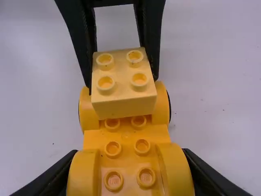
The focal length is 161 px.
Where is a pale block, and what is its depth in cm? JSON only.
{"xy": [123, 81], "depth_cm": 8.5}
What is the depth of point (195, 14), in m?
0.235
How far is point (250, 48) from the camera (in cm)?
18.0
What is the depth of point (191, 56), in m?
0.174
